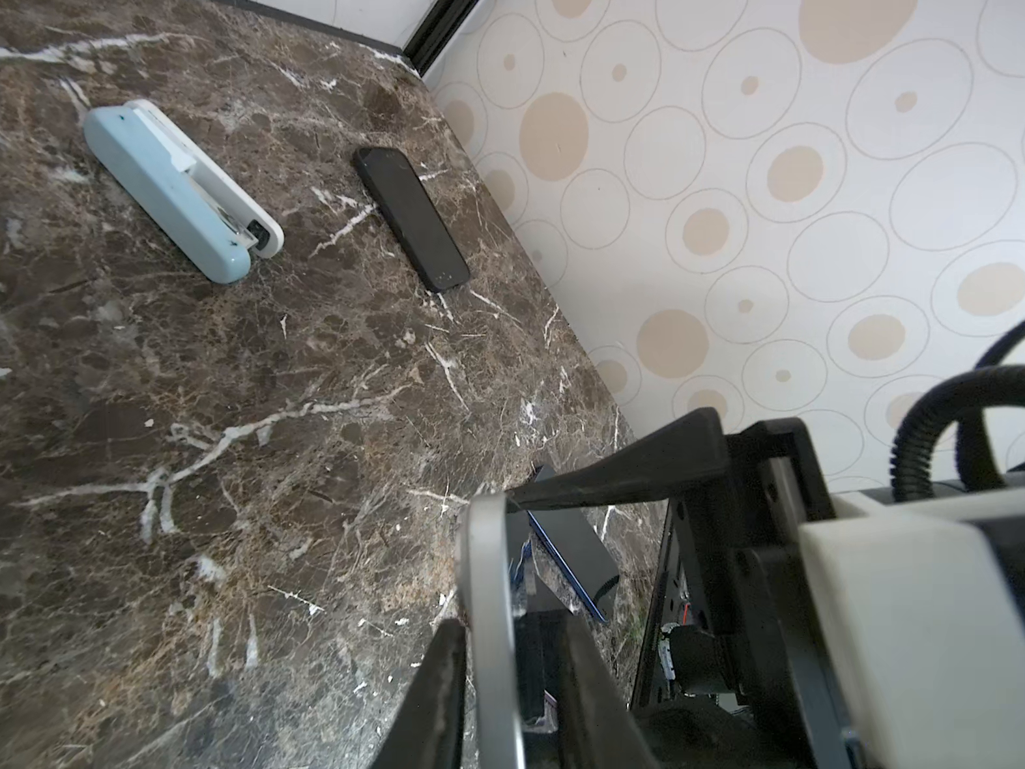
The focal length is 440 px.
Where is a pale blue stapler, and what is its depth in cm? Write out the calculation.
Location: (179, 186)
Opposite edges: (149, 215), (208, 157)
Span in the image = √((208 − 149)² + (215 − 157)²) = 83 px
True span ≈ 4.8 cm
Distance from the camera = focal length × true span ÷ span in the image = 440 × 4.8 ÷ 83 = 25.4 cm
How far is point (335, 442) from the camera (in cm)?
29.8
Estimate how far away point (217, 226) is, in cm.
26.3
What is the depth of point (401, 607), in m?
0.289
